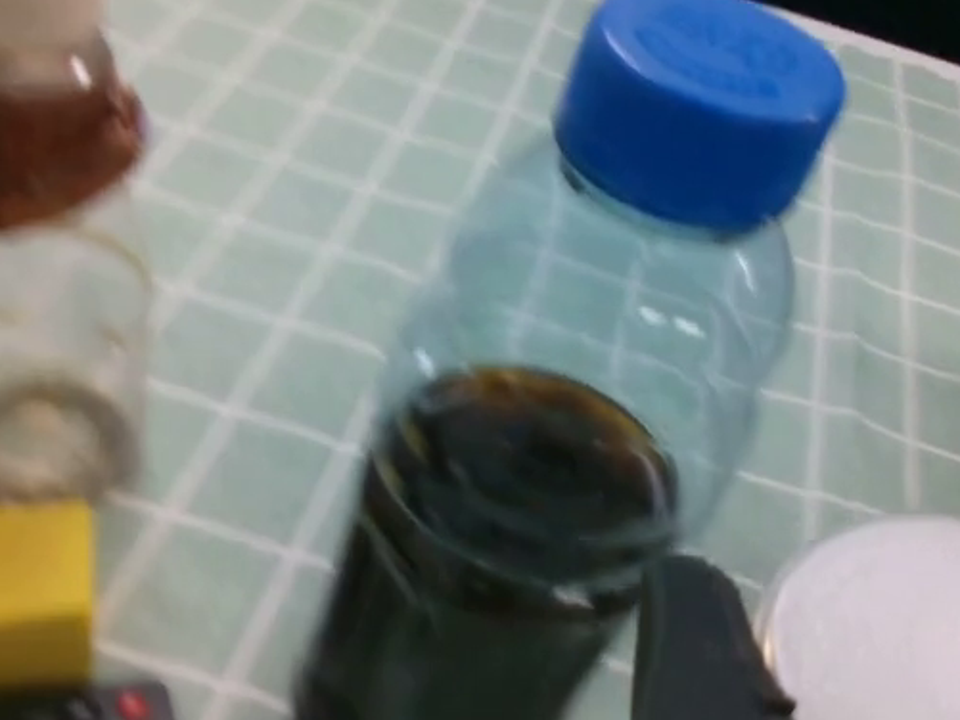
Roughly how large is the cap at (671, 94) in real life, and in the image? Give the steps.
True span ≈ 3.7 cm
Opposite edges: (579, 48), (812, 164)
Span in pixels = sqrt((812 - 579)^2 + (164 - 48)^2) = 260 px
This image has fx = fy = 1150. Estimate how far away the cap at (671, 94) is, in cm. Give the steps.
Depth = focal length * true span / span in pixels = 1150 * 3.7 / 260 = 16.4 cm
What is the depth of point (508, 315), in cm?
18.8
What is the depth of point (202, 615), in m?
0.32
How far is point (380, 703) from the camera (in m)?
0.25
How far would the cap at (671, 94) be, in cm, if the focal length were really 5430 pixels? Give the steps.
Depth = focal length * true span / span in pixels = 5430 * 3.7 / 260 = 77.3 cm
